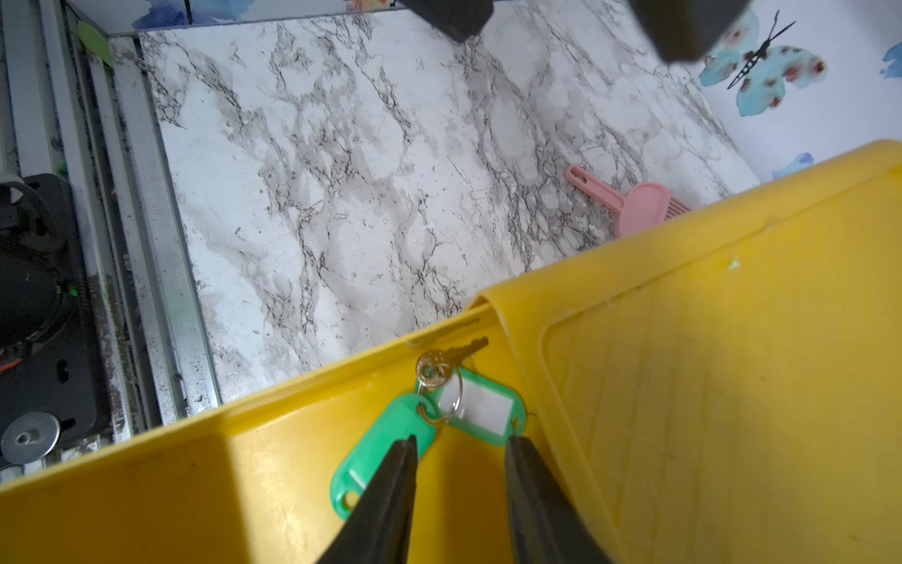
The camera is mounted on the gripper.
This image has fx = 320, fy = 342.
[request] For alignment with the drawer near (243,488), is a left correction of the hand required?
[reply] Yes.
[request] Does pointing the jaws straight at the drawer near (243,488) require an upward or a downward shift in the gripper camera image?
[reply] Down.
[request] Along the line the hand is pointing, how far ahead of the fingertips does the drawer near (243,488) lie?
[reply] 0.3 inches.
